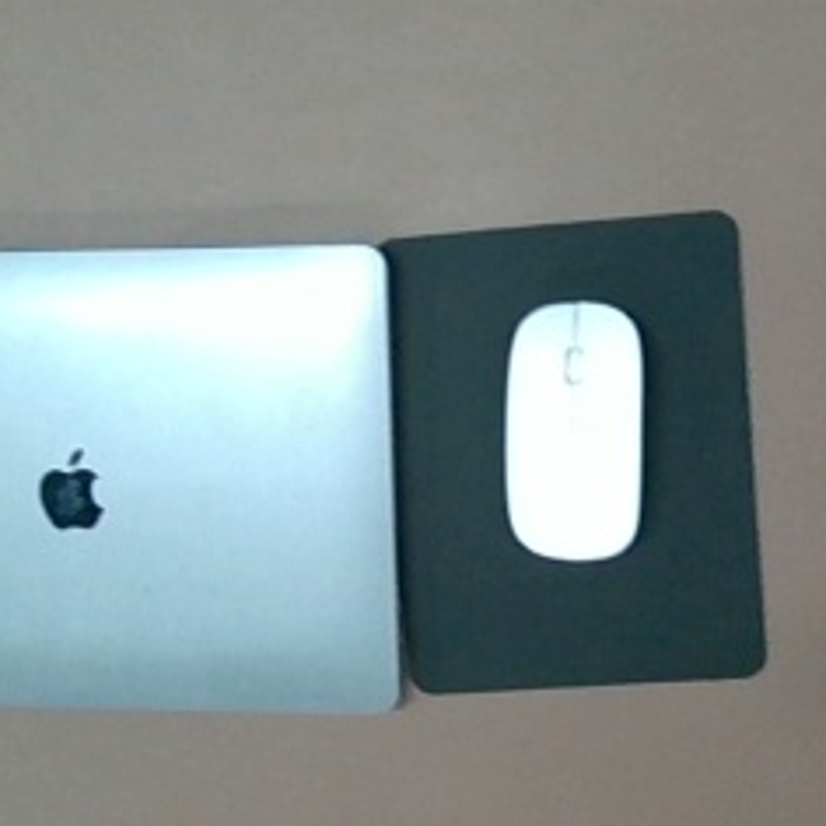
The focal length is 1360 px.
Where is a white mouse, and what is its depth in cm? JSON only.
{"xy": [579, 351], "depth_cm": 59.2}
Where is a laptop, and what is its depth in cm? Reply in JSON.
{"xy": [64, 474], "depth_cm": 61.7}
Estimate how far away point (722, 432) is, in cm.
60.2
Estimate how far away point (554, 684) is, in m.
0.622
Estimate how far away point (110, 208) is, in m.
0.611
